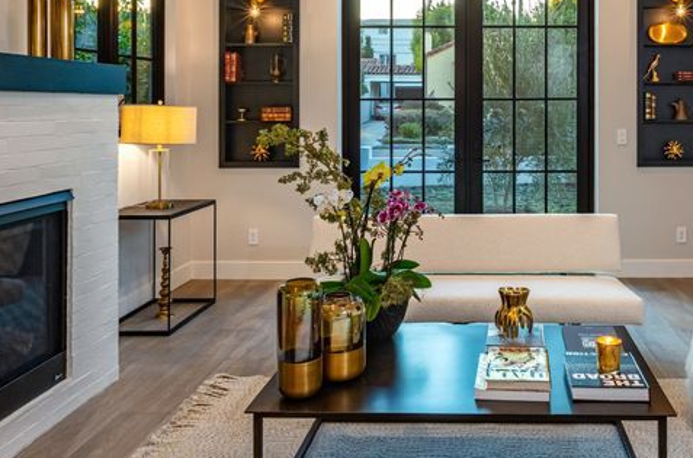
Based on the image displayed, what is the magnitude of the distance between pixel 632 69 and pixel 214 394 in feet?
11.7

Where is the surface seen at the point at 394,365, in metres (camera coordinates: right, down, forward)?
(0.17, 0.44, 2.47)

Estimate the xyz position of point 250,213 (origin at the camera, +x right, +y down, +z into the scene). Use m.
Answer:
(-0.66, -0.14, 5.54)

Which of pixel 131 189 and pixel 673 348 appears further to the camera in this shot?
pixel 131 189

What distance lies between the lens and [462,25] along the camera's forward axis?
209 inches

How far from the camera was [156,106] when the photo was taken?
437 centimetres

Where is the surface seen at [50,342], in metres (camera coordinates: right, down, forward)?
(-1.16, 0.43, 3.30)

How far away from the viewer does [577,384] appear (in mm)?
2132

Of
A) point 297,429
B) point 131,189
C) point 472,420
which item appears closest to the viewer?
point 472,420

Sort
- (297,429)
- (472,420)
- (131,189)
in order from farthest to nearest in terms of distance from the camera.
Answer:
(131,189) → (297,429) → (472,420)

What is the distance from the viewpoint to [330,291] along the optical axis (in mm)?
2421

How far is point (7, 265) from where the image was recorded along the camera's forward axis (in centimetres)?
303

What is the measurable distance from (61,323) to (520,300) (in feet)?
6.35

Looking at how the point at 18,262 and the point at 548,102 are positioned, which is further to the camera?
the point at 548,102

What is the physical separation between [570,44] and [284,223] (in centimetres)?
249

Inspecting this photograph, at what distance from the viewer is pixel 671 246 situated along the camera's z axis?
5111mm

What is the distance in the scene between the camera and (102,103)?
11.6 ft

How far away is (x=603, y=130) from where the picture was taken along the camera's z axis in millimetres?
5077

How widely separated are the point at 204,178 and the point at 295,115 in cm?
79

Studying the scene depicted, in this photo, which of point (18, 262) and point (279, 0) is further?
point (279, 0)

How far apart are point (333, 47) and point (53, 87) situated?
8.26 ft

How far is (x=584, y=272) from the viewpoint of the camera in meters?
3.74

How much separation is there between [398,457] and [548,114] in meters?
3.34
